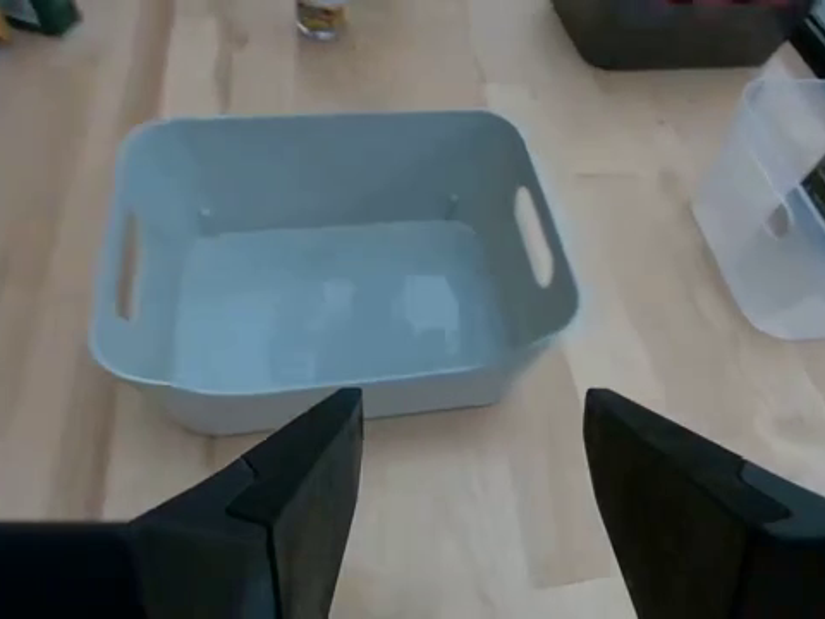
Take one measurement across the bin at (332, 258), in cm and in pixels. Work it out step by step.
Actual span ≈ 19.6 cm
Edge pixels: (96, 280), (567, 263)
Span in the image = √((567 − 96)² + (280 − 263)²) = 471 px
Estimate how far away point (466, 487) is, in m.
0.266
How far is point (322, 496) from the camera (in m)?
0.076
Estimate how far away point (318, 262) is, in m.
0.325
